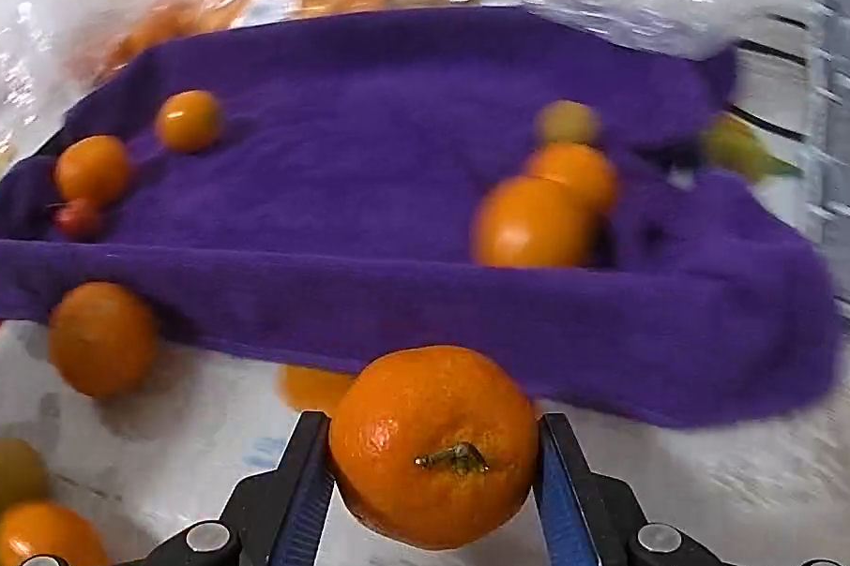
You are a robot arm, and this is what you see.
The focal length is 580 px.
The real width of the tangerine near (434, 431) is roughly 1.6 inches.
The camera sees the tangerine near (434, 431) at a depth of 4.0 inches.
